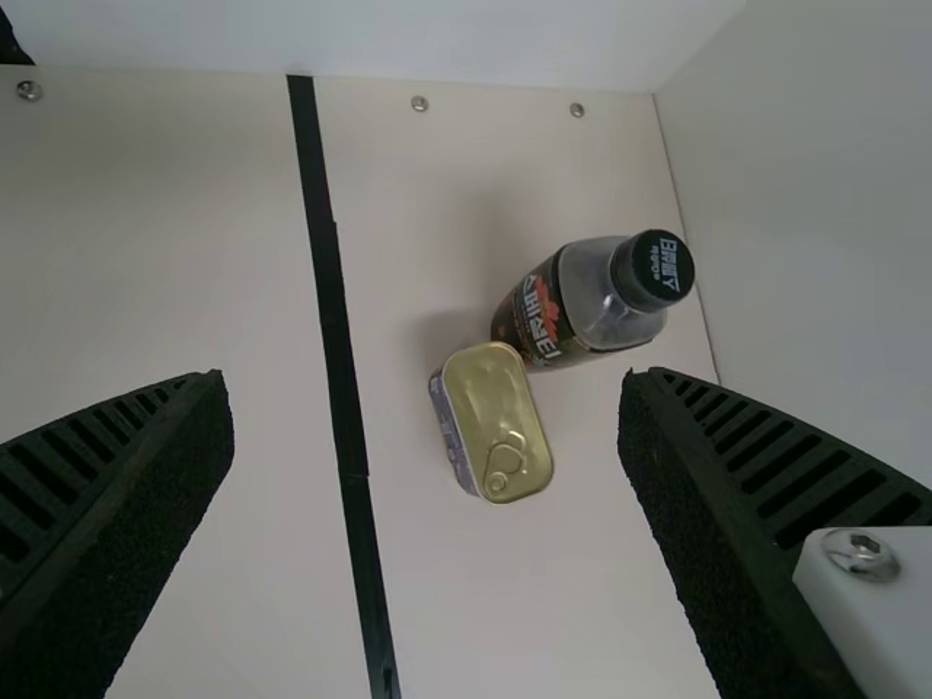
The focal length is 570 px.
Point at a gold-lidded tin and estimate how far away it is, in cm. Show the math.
Position in the image: (503, 415)
Endpoints: (466, 348), (513, 500)
Size in pixels = √((513 − 466)² + (500 − 348)²) = 159 px
Actual size ≈ 9.9 cm
Distance = focal length × actual size / size in pixels = 570 × 9.9 / 159 = 35.5 cm
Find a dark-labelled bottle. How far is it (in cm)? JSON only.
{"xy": [590, 300], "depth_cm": 30.5}
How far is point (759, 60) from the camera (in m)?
0.418
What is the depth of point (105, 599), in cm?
7.1
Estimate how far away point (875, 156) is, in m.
0.351
